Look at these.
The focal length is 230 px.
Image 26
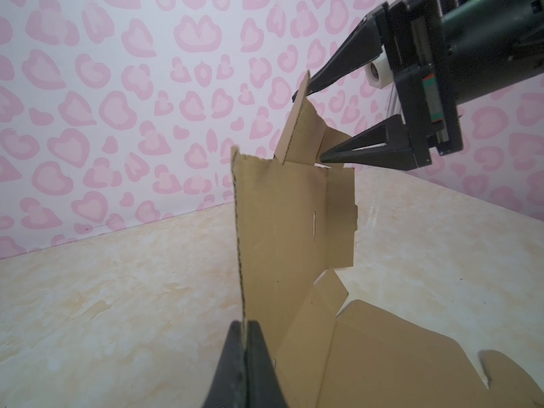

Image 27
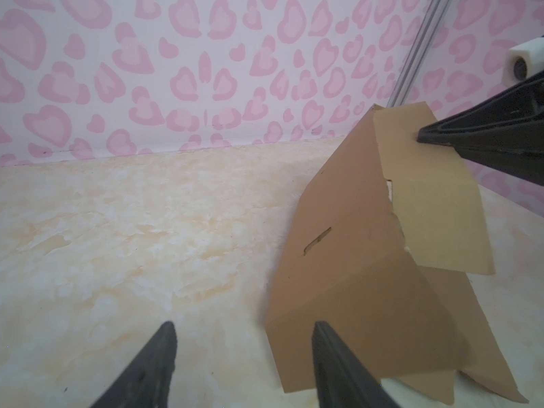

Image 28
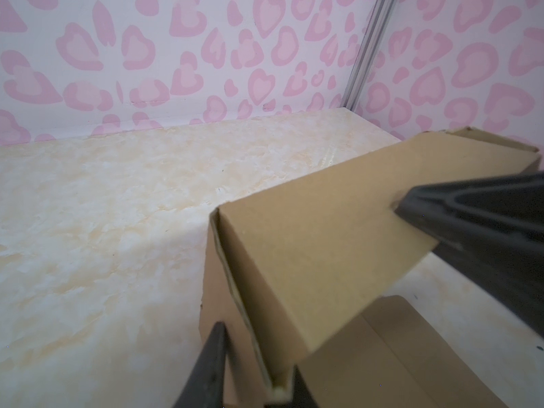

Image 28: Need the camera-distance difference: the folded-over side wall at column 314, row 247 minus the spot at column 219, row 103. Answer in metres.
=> about -0.442 meters
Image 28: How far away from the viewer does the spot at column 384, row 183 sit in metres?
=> about 0.107 meters
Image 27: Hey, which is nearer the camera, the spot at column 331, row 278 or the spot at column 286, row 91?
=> the spot at column 331, row 278
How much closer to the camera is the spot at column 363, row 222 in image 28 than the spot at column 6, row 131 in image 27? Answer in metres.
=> 0.274 meters
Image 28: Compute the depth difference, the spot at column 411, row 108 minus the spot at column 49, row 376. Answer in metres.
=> about 0.451 meters
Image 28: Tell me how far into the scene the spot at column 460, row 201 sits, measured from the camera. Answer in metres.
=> about 0.084 meters
